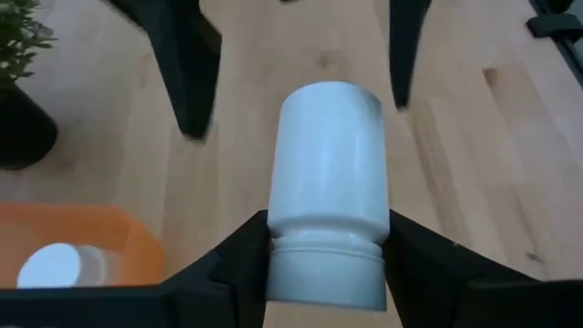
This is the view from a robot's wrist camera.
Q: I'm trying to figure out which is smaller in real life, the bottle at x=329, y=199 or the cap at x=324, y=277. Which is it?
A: cap
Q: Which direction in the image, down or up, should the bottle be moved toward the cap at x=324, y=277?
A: down
